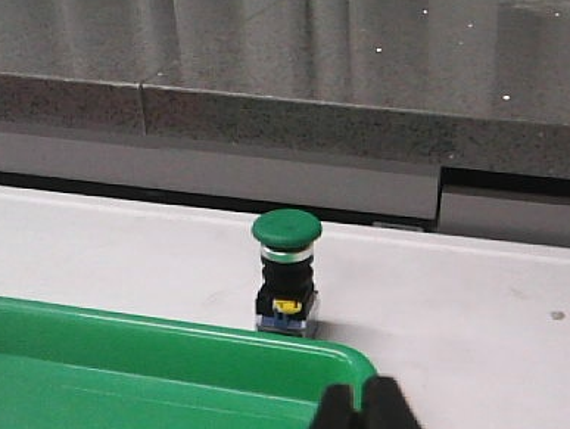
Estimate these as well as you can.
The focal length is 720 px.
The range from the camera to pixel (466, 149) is 50.1 centimetres.
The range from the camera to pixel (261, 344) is 38.4 centimetres.
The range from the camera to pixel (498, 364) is 40.4 centimetres.
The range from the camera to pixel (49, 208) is 59.1 centimetres.
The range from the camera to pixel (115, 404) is 38.2 centimetres.
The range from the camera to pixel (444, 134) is 50.1 centimetres.
